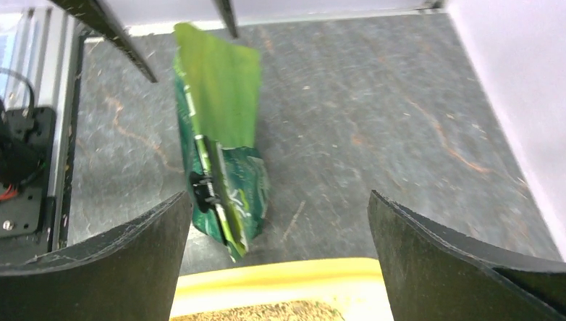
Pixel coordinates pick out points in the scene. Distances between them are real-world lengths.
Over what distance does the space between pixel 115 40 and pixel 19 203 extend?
35.3 centimetres

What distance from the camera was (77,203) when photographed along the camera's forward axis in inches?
17.46

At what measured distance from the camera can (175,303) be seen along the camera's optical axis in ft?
1.00

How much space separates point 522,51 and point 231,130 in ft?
1.64

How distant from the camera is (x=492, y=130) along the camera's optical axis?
0.54 meters

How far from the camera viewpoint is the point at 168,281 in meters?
0.12

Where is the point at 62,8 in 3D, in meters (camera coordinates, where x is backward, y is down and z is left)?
(-0.189, -0.092, 0.134)

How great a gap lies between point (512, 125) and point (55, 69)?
0.79 metres

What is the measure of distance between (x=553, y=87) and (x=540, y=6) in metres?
0.12

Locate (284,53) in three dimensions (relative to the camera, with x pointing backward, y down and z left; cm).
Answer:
(-57.1, -19.6, -0.2)

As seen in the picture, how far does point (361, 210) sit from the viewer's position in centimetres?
46.7

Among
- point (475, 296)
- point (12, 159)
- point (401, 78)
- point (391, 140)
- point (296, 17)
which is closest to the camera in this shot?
point (475, 296)

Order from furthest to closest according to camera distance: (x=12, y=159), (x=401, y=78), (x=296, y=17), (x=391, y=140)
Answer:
(x=296, y=17)
(x=401, y=78)
(x=391, y=140)
(x=12, y=159)

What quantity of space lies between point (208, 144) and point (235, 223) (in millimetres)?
76

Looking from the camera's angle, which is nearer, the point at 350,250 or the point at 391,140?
the point at 350,250

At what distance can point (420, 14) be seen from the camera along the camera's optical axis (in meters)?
0.63

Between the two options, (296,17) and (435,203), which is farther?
(296,17)

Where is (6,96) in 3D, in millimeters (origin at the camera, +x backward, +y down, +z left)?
(-496, -102, 441)

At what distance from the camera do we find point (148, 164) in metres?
0.47

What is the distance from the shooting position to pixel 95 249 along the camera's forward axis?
0.08 meters

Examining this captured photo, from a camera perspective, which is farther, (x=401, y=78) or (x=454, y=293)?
(x=401, y=78)

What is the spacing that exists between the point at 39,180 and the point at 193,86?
0.32 metres

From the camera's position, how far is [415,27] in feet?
2.03
